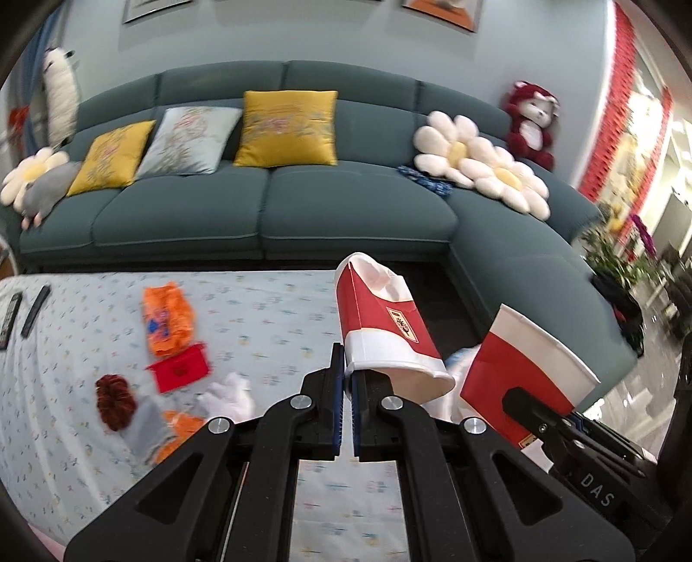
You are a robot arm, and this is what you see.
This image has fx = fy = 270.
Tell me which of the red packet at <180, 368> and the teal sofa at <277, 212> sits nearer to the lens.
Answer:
The red packet.
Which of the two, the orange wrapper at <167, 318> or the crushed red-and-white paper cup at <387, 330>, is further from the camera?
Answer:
The orange wrapper.
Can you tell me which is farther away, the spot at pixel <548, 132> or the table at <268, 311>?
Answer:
The spot at pixel <548, 132>.
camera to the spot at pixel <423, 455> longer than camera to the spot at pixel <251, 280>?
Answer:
No.
